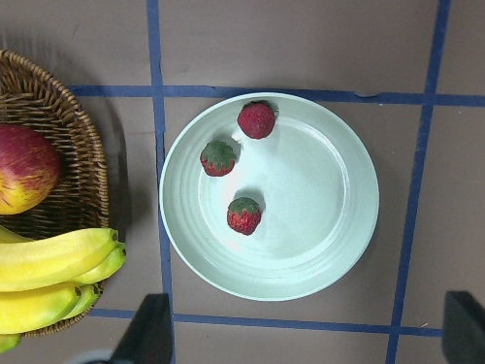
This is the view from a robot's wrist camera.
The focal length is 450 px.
The gap from the gripper tips to the plate near (325, 203) is around 10.5in.
